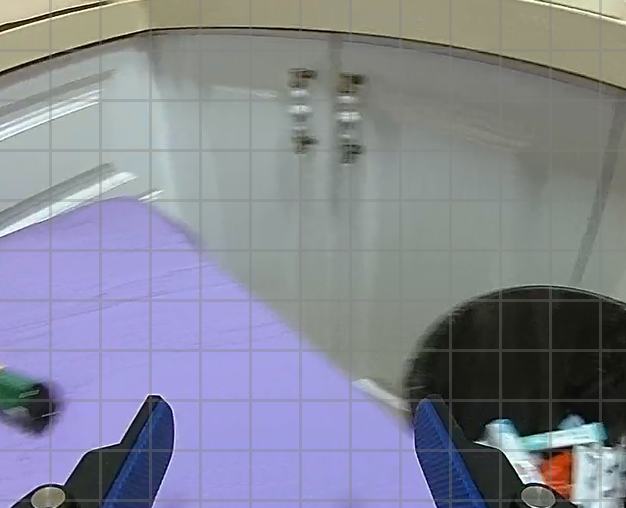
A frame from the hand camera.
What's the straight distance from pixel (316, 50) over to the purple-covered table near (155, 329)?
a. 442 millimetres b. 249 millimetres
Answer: a. 442 millimetres
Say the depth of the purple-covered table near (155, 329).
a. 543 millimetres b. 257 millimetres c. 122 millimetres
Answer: b. 257 millimetres
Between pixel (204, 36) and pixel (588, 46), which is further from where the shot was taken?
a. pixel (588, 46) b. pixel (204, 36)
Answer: b. pixel (204, 36)
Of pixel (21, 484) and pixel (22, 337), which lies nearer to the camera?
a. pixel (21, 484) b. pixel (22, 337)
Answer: a. pixel (21, 484)
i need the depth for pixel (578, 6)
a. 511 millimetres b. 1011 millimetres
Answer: a. 511 millimetres
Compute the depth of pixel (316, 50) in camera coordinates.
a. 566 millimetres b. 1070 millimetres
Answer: a. 566 millimetres
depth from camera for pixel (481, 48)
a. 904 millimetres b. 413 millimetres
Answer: b. 413 millimetres
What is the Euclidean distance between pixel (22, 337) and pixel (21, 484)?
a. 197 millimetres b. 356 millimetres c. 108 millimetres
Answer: c. 108 millimetres
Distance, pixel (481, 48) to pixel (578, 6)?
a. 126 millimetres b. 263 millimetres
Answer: b. 263 millimetres
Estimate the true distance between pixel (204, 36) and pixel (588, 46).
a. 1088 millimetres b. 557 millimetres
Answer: b. 557 millimetres
